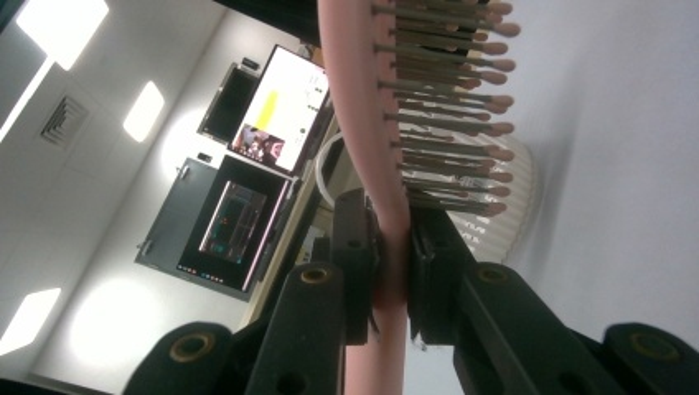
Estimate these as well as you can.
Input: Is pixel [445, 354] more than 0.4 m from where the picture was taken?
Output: no
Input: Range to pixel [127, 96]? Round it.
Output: approx. 3.1 m
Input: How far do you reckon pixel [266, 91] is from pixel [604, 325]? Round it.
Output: approx. 1.8 m
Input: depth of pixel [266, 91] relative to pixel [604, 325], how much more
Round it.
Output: approx. 1.6 m
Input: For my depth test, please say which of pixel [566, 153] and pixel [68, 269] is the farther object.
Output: pixel [68, 269]
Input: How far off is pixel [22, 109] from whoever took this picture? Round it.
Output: approx. 2.2 m
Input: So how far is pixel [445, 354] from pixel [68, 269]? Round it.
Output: approx. 4.0 m
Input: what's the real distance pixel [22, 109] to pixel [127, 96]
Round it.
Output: approx. 1.0 m
